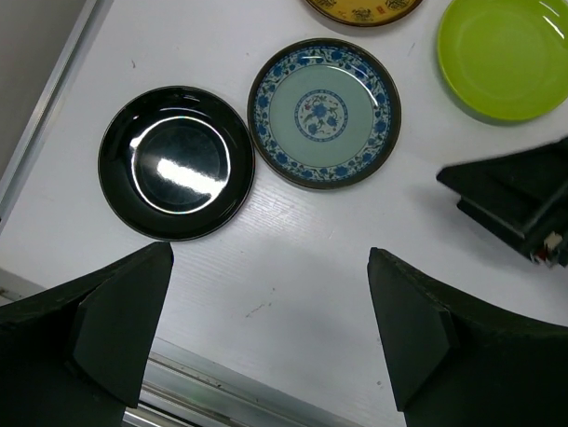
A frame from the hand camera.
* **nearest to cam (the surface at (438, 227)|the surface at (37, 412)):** The surface at (37, 412)
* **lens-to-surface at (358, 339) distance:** 35.9 cm
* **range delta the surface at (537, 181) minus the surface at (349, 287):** -11.8 cm
